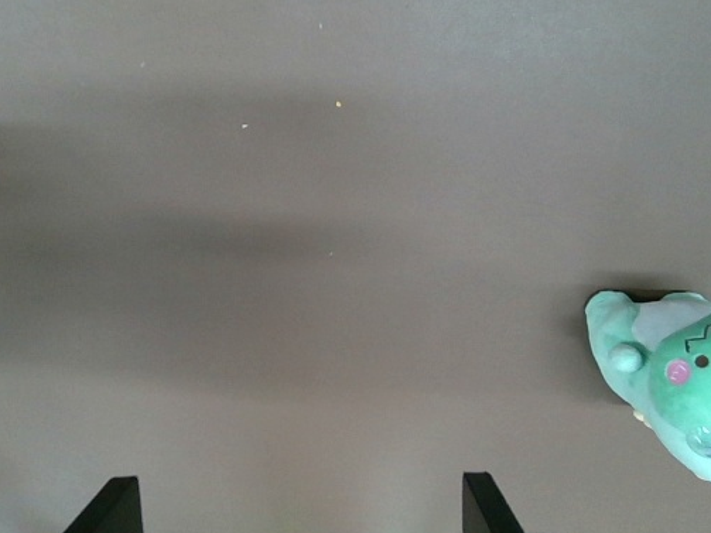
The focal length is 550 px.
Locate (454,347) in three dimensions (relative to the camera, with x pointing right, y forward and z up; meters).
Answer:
(0.097, 0.540, -0.080)

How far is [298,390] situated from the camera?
568 millimetres

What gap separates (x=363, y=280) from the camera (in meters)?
0.520

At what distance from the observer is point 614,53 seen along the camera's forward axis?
0.439 m

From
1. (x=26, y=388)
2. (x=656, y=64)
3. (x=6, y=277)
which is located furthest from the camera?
(x=26, y=388)

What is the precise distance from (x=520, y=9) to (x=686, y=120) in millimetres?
165

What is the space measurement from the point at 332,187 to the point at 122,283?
233mm

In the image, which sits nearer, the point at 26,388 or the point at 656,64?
the point at 656,64

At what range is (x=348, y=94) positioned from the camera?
461 millimetres

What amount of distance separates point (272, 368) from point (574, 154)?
0.349 m

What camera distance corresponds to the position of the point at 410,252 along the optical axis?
0.508 meters

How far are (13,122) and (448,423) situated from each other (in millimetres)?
509

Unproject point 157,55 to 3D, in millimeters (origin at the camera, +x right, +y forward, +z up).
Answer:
(-166, 457, 177)

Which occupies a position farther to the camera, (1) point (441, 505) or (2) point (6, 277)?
(1) point (441, 505)

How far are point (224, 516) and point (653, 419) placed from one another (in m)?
0.482

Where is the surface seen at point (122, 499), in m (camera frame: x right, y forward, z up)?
(-0.058, 0.132, -0.058)

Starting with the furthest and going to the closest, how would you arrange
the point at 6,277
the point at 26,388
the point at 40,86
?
the point at 26,388 > the point at 6,277 > the point at 40,86

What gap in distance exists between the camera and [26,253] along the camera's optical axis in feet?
1.736

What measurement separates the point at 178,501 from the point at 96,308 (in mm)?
258

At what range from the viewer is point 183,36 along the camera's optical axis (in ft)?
1.480

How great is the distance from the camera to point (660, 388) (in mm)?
392

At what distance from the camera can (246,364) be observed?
1.839ft

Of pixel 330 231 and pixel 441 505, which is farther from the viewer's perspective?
pixel 441 505
